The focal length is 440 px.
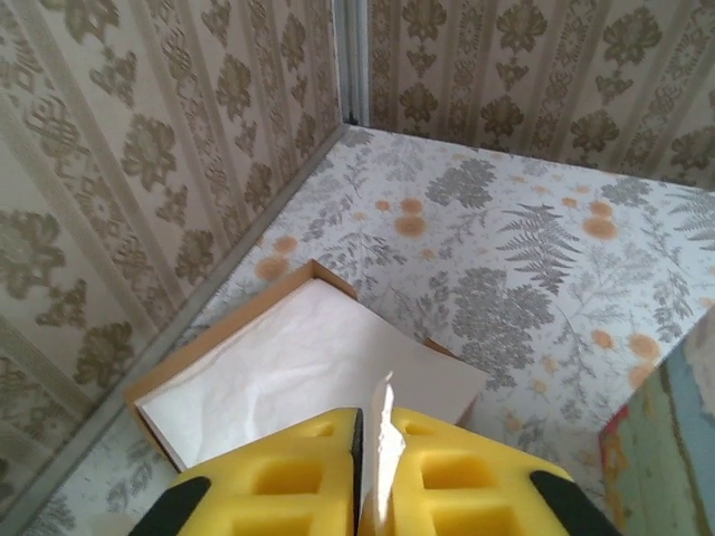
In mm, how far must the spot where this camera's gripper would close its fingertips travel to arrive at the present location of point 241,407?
289

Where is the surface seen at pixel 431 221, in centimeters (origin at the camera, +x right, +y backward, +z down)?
(9.2, -56.7, -6.1)

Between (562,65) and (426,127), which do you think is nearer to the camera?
(562,65)

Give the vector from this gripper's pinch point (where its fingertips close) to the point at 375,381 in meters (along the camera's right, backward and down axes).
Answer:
(0.010, -0.267, 0.059)

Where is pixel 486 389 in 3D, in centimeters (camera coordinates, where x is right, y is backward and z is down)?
(11.6, -40.3, 11.2)

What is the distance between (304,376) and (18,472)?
251mm

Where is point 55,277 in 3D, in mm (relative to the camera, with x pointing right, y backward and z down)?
(-246, -347, 7)

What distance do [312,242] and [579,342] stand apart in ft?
1.047

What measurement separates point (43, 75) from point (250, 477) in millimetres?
353

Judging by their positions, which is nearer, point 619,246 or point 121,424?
point 121,424

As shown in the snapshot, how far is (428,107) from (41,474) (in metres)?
0.707

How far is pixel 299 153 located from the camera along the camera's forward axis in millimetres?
676

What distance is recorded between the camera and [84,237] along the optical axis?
0.362 metres

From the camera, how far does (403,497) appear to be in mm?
60

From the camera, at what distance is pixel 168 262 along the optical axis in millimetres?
465

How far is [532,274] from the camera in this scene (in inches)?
19.60

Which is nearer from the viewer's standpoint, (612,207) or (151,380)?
(151,380)

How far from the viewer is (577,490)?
60 millimetres

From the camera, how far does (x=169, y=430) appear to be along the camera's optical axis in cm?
33.2

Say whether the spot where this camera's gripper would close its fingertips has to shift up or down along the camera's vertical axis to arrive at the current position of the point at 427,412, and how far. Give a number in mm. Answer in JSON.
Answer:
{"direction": "down", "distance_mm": 75}

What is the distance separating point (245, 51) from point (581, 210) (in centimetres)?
46.3

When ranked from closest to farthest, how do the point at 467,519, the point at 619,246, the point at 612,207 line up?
the point at 467,519 → the point at 619,246 → the point at 612,207

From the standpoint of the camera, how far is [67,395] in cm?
38.6

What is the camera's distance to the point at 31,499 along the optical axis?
356 millimetres

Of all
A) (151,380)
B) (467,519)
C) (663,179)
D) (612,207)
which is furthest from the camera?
(663,179)

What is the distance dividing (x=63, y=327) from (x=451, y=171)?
0.512m

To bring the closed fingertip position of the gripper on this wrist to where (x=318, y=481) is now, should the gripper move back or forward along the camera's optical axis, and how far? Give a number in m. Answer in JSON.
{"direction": "back", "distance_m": 0.029}
